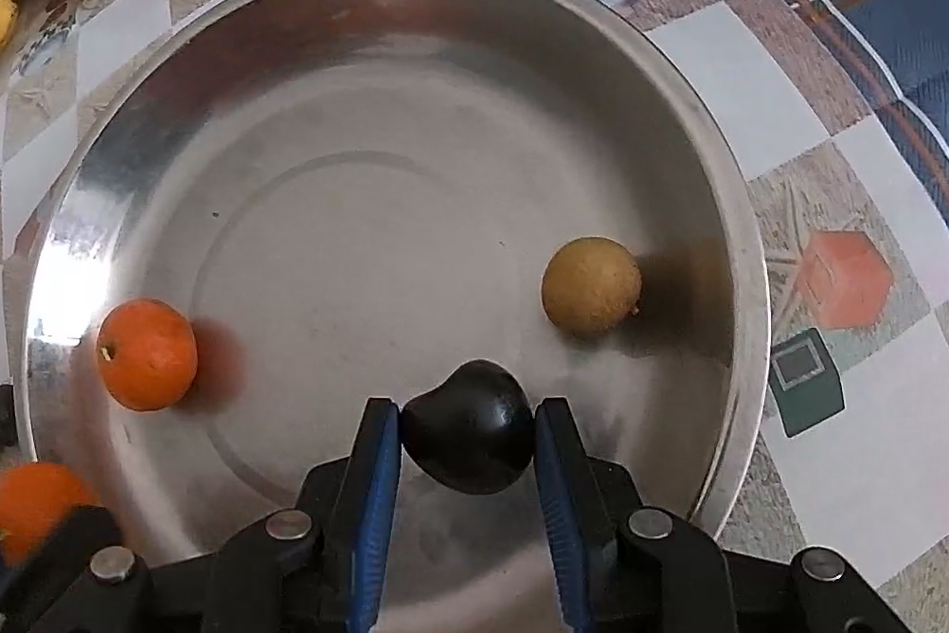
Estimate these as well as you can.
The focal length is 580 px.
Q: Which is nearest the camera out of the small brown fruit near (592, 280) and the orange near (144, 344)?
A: That's the small brown fruit.
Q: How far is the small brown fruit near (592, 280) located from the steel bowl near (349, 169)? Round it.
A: That's roughly 9 centimeters.
